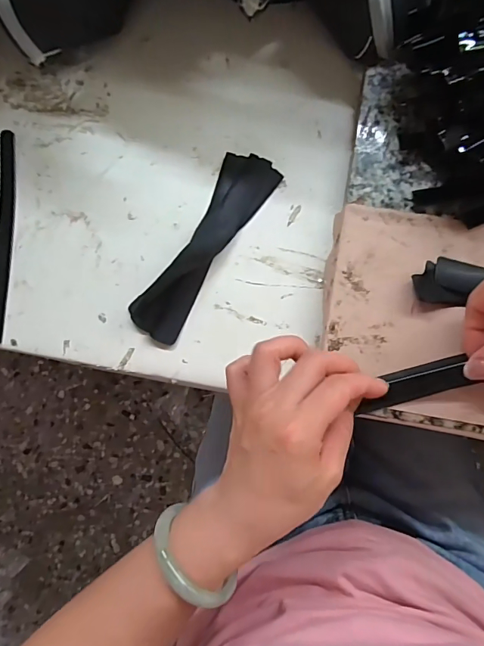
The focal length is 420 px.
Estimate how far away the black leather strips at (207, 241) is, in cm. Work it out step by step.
Edges: (261, 157), (144, 332)
Actual size ≈ 17.0 cm
Size in pixels = √((261 - 144)² + (332 - 157)²) = 211 px
Distance from the camera = focal length × actual size / size in pixels = 420 × 17.0 / 211 = 33.8 cm
